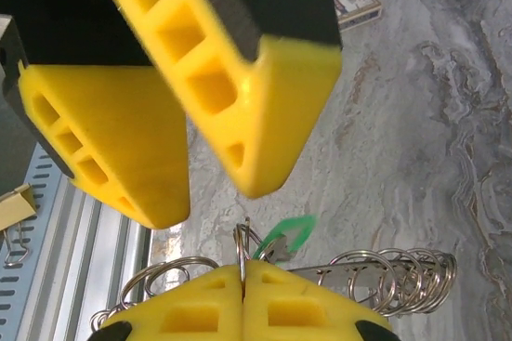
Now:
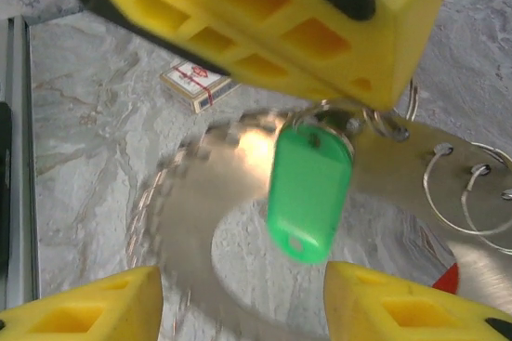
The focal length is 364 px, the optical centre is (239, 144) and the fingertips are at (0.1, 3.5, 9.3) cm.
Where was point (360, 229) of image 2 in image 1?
[416, 178]
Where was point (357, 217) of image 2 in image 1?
[418, 168]
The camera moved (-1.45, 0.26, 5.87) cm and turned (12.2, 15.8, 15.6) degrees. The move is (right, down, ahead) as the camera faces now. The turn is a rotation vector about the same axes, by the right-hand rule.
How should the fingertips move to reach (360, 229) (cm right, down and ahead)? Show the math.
Match in image 1: (416, 178)
Lens distortion: small
Without the rotation = (416, 178) rotated by (-12.2, -15.8, -15.6) degrees = (321, 218)
Disparity in x = 321 - 360 = -39 px
Pixels from centre = 321 - 239 = 82 px
Depth = (focal length * move right - pixels from centre * move ahead) / disparity = (364 * (-1.45) - 82 * 5.87) / (-39) = (-527.8 - 481.34) / (-39) = -1009.14 / (-39) = 25.9 cm
Right of the camera = (x - centre x) * depth / focal length = (360 - 239) * 25.9 / 364 = 8.6 cm
Down from the camera = (y - centre y) * depth / focal length = (229 - 144) * 25.9 / 364 = 6.0 cm
Offset = (right, down, depth) - fingertips = (8.6, 6.0, 25.9) - (0.1, 3.5, 9.3) = (8.5, 2.5, 16.6) cm
Would closing now pinch that exact spot? no
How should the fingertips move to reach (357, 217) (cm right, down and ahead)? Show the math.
Match in image 1: (418, 168)
Lens distortion: small
Without the rotation = (418, 168) rotated by (-12.2, -15.8, -15.6) degrees = (319, 208)
Disparity in x = 319 - 357 = -38 px
Pixels from centre = 319 - 239 = 80 px
Depth = (focal length * move right - pixels from centre * move ahead) / disparity = (364 * (-1.45) - 80 * 5.87) / (-38) = (-527.8 - 469.6) / (-38) = -997.4 / (-38) = 26.2 cm
Right of the camera = (x - centre x) * depth / focal length = (357 - 239) * 26.2 / 364 = 8.5 cm
Down from the camera = (y - centre y) * depth / focal length = (217 - 144) * 26.2 / 364 = 5.3 cm
Offset = (right, down, depth) - fingertips = (8.5, 5.3, 26.2) - (0.1, 3.5, 9.3) = (8.4, 1.8, 16.9) cm
Would closing now pinch that exact spot? no
